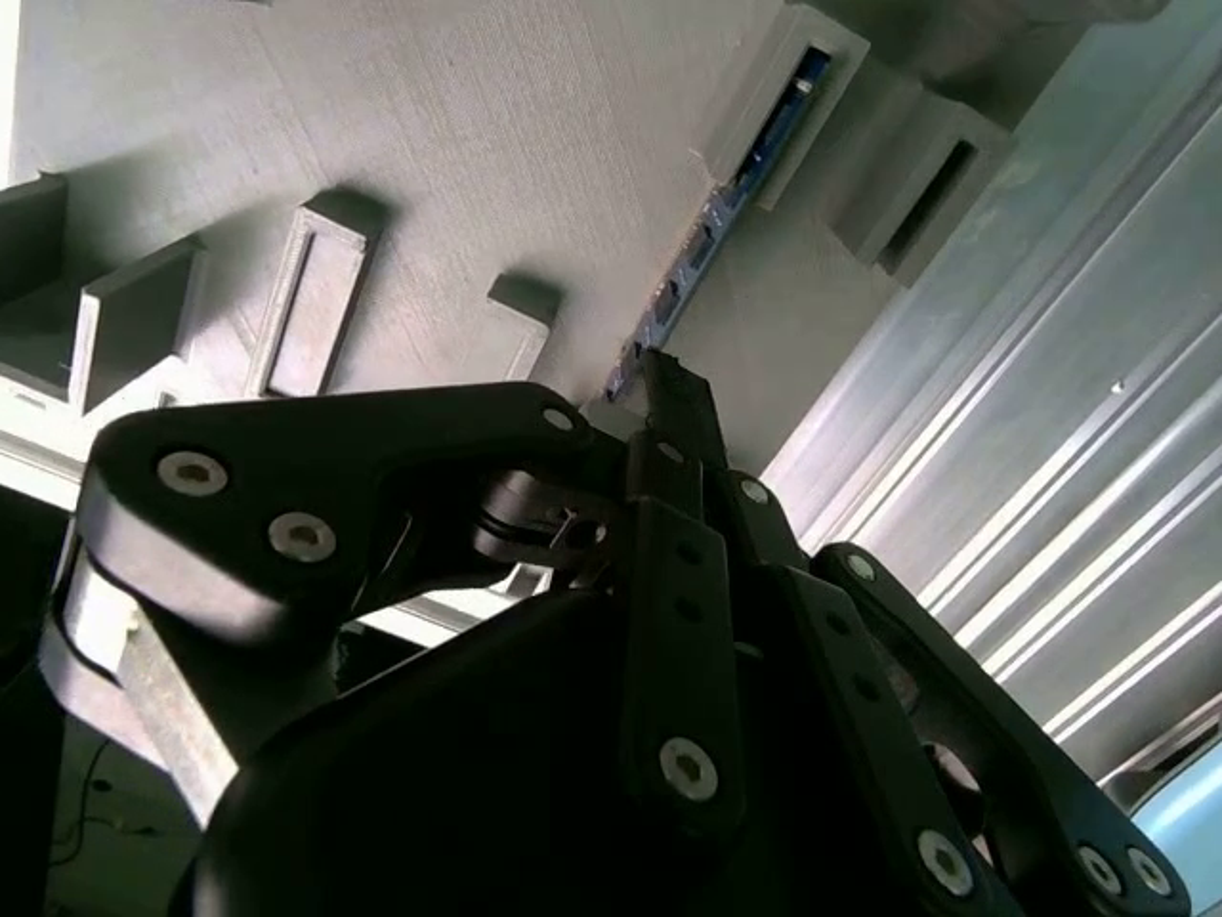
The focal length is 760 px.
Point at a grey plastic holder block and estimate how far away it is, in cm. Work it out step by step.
Location: (337, 228)
Endpoints: (275, 285), (351, 311)
Apparent size = √((351 − 275)² + (311 − 285)²) = 80 px
True size ≈ 1.8 cm
Distance from the camera = focal length × true size / apparent size = 760 × 1.8 / 80 = 17.1 cm
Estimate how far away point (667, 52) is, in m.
0.163
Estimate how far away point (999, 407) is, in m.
0.209
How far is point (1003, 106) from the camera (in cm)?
16.7
